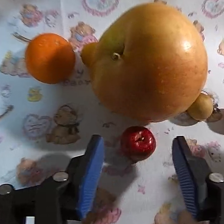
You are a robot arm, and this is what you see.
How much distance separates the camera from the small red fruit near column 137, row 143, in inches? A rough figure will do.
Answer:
I'd estimate 5 inches.
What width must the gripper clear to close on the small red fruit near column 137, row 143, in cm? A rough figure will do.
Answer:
3 centimetres, roughly.
